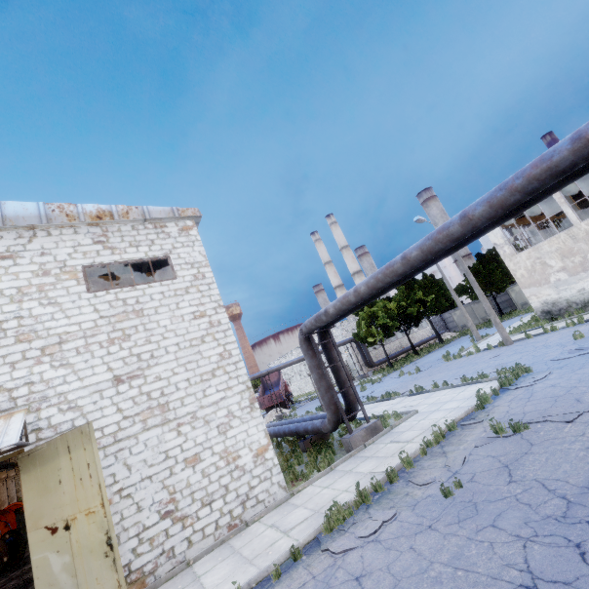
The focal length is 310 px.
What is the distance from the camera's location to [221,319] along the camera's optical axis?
12.0m

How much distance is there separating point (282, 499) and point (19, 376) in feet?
27.8

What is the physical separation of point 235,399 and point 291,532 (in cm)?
439

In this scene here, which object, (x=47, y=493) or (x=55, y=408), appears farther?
(x=55, y=408)

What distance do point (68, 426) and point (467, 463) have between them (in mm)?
10506

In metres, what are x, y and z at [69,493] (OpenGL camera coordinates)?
(-5.18, -4.59, -7.33)

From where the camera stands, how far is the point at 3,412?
27.3ft

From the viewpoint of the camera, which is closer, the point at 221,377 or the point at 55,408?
the point at 55,408

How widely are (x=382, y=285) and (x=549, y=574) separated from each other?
6613mm

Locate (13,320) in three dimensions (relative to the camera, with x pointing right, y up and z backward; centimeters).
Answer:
(-820, -75, -918)

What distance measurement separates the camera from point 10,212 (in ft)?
32.8

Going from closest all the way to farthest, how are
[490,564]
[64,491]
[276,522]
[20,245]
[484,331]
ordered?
[490,564], [64,491], [276,522], [20,245], [484,331]

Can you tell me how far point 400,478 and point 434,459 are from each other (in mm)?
1094

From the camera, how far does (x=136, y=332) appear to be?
34.5 ft

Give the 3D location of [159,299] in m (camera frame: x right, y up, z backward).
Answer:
(-4.86, -0.19, -11.28)

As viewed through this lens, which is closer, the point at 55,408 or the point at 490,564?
the point at 490,564

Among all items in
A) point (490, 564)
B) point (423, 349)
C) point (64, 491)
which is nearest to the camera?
point (490, 564)

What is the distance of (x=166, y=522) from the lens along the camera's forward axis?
8.92m

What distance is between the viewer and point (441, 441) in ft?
31.4

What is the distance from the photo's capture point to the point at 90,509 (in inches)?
279

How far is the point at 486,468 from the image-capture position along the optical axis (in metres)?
6.99

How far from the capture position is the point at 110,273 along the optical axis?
14.4 m

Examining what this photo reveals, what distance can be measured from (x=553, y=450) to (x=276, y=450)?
1494cm
